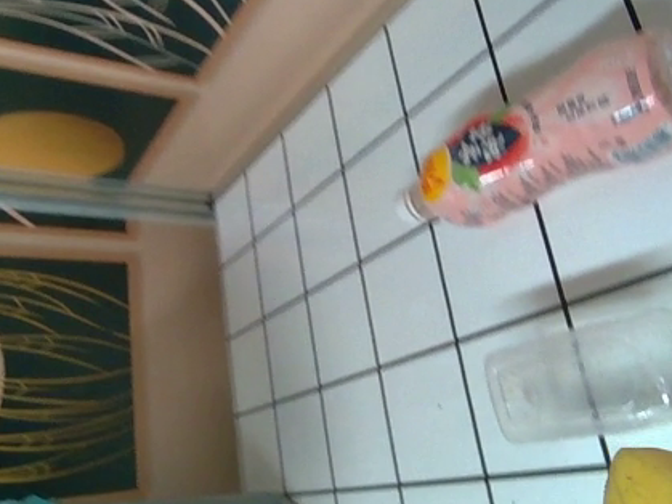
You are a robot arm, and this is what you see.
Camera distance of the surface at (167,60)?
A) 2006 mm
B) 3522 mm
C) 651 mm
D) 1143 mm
C

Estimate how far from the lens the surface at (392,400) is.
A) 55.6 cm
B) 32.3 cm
A

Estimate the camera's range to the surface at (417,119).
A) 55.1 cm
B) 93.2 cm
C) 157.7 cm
A

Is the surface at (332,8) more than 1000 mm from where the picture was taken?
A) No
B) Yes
A

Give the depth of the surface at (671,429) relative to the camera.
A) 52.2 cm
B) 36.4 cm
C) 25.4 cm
B

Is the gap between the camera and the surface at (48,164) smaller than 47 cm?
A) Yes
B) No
B

